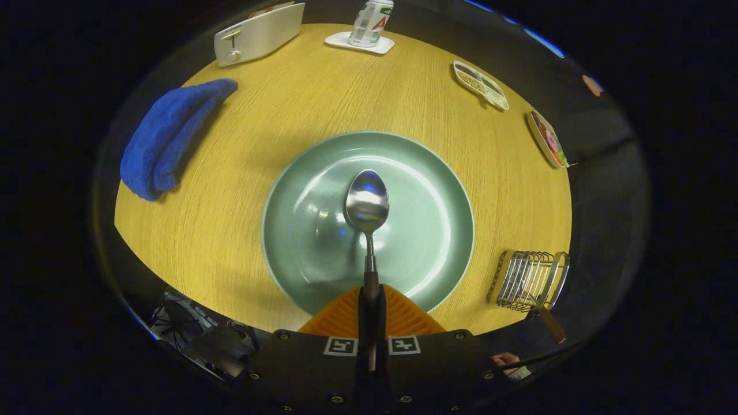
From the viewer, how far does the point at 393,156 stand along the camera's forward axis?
0.583ft

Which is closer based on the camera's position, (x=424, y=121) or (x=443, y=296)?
(x=443, y=296)

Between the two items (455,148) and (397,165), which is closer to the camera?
(397,165)

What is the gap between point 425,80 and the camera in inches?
9.72

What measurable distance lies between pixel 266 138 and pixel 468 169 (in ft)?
0.859

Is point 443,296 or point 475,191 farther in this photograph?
point 475,191

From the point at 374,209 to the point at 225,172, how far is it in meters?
0.170

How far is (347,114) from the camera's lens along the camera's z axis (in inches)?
7.67

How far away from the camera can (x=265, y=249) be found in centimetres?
12.0

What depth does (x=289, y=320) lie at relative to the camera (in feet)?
0.481

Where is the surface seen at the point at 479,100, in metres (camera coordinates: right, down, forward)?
(0.232, -0.277, 0.285)

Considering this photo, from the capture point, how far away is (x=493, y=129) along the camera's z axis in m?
0.273

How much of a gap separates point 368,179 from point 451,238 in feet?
0.374

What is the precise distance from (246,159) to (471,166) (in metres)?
0.287

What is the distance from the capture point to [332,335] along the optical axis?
0.071m

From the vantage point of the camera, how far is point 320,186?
16.2cm

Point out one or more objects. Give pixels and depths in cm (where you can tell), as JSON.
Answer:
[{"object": "round wooden table", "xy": [323, 98], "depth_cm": 19.0}, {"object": "can", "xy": [372, 22]}, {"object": "white toaster", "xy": [259, 34]}, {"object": "wire holder", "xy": [528, 280]}, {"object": "blue towel", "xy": [166, 135]}, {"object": "fork", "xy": [550, 323]}]

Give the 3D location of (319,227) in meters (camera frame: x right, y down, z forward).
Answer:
(-0.048, 0.017, 0.160)
